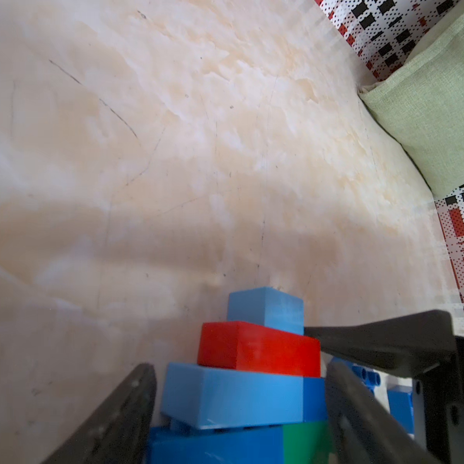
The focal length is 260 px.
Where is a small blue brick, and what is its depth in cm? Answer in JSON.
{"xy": [265, 306], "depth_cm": 13.4}
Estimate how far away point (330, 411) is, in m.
0.092
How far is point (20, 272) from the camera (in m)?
0.097
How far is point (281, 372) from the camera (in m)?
0.127
